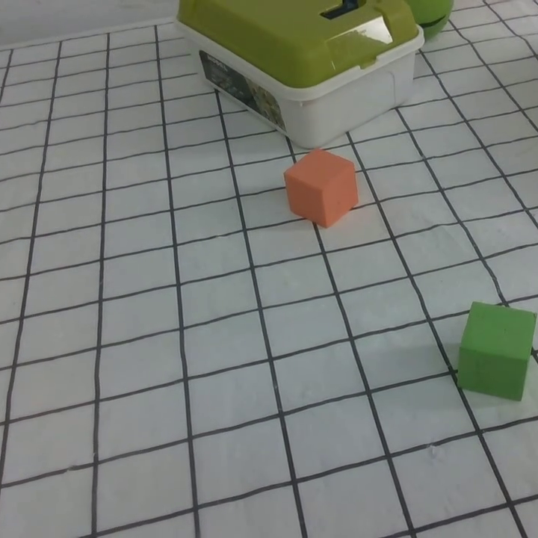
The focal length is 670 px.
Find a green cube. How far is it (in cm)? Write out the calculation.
Pixel: (498, 333)
Opposite edges: (486, 393), (505, 306)
Apparent span = sqrt((505 - 486)**2 + (393 - 306)**2) = 89 px
Actual span ~ 4.7 cm
Depth = focal length * actual span / apparent span = 670 * 4.7 / 89 = 35.4 cm
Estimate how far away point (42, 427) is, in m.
0.365
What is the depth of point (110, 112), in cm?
60.1
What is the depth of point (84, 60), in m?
0.677
